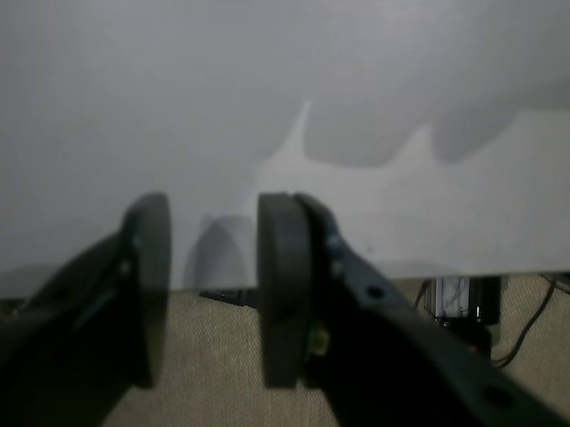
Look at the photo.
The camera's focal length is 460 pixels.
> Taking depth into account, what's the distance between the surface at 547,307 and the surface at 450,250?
about 100 centimeters
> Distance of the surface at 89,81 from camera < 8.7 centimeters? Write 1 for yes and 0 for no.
0
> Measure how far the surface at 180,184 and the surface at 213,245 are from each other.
about 2 centimeters
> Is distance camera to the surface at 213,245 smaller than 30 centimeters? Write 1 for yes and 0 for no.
1
